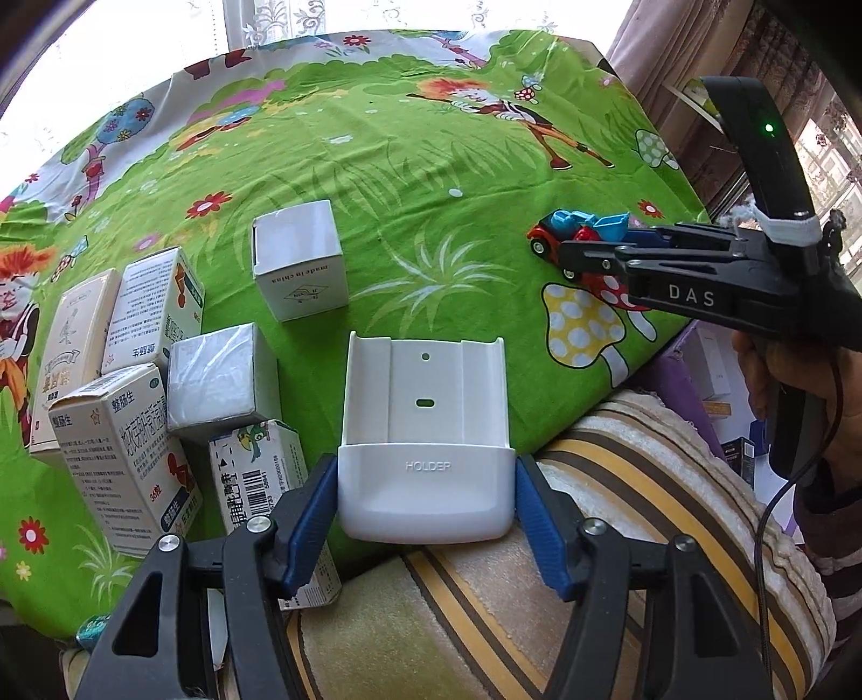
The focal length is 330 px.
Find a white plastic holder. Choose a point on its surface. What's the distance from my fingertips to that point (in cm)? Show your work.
Where the fingertips would meet: at (424, 459), depth: about 13.1 cm
White plastic holder: at (426, 457), depth: about 10.8 cm
Ahead = object depth - fingertip depth = 10.8 - 13.1 = -2.3 cm
Right of the fingertips: about 0.1 cm
Down from the fingertips: about -0.6 cm
Straight-line distance = sqrt(ahead^2 + right^2 + down^2) = sqrt((-2.3)^2 + 0.1^2 + (-0.6)^2) = 2.4 cm
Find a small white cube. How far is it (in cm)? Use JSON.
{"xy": [222, 377], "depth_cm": 11.3}
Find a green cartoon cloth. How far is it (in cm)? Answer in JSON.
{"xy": [438, 142], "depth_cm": 24.4}
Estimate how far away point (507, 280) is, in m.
0.19
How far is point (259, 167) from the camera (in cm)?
21.4
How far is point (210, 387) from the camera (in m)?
0.11
